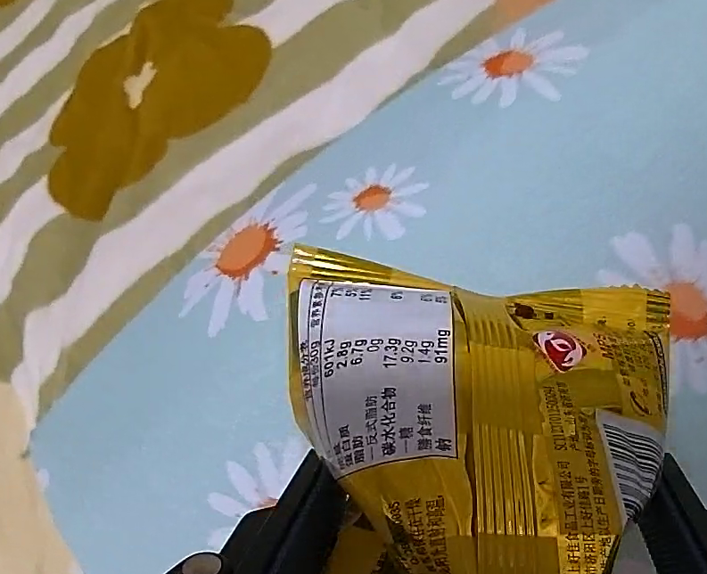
From where the picture was taken, the daisy-print blue cloth at (581, 132) is about nineteen centimetres away.
Checking the gold snack packet at (474, 515) against the striped flowered pillow at (46, 132), the one with less depth is the gold snack packet.
Of the point at (524, 439) and the point at (454, 184), the one in front from the camera's view is the point at (524, 439).
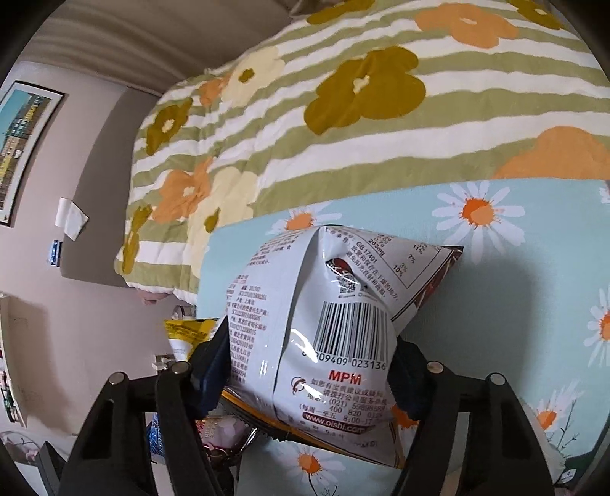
From where the picture was taken, the point at (394, 293) is about nine centimetres away.
Checking the point at (297, 454) against the point at (275, 109), the one with less depth is the point at (297, 454).
Of the white barcode bag at (332, 328) and the point at (459, 149), the one in front from the camera's view is the white barcode bag at (332, 328).
